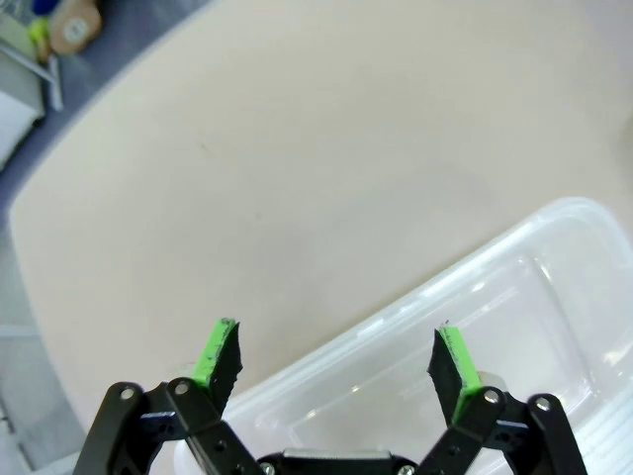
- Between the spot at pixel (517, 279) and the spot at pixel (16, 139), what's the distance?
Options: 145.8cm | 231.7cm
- 231.7cm
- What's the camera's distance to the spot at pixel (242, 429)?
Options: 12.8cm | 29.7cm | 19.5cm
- 29.7cm
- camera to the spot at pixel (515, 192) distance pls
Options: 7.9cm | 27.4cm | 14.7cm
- 27.4cm
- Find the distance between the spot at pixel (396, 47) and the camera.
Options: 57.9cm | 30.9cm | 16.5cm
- 30.9cm
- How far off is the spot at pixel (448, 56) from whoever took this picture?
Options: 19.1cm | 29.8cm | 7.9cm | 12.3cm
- 29.8cm
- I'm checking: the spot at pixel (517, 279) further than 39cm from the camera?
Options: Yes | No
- No
